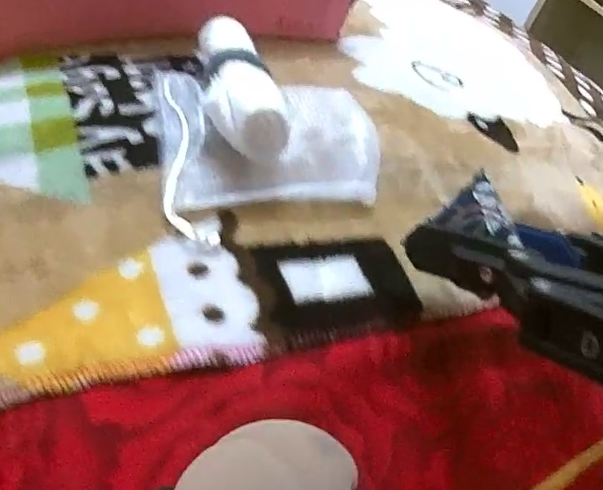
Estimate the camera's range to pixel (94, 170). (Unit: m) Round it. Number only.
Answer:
0.20
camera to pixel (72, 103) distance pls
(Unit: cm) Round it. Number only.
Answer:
21
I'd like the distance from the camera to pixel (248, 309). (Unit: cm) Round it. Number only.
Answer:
18
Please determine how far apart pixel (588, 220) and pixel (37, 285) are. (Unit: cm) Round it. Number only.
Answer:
38
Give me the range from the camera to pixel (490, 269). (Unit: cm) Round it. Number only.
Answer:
16
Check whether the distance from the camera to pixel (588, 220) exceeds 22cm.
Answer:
Yes
